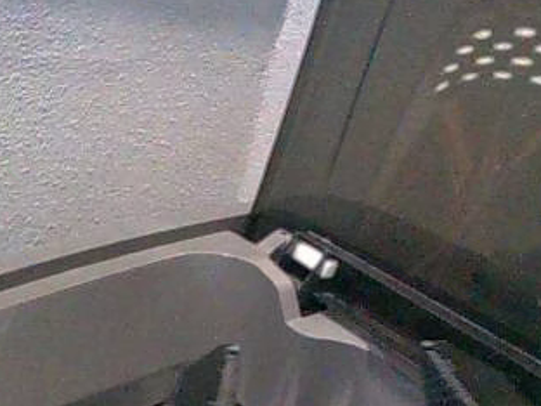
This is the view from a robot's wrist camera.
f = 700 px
<question>Give the depth of the surface at <172, 191> relative to the camera. In inches, please. Just the number.</question>
<answer>22.4</answer>
<question>distance camera the surface at <103, 306>
In inches, please. Just the number.</question>
<answer>12.1</answer>
<question>Work out which of the surface at <141, 9> and the surface at <314, 148> is closer to the camera.</question>
<answer>surface at <314, 148></answer>
<question>What's the depth of the surface at <146, 268> in this frame (inches)? Just the number.</question>
<answer>12.6</answer>
<question>Estimate the distance from the camera to the surface at <222, 233>. In inches, please. Just the number.</question>
<answer>13.9</answer>
<question>distance camera the surface at <158, 242>
In inches, please. Just the number.</question>
<answer>13.0</answer>
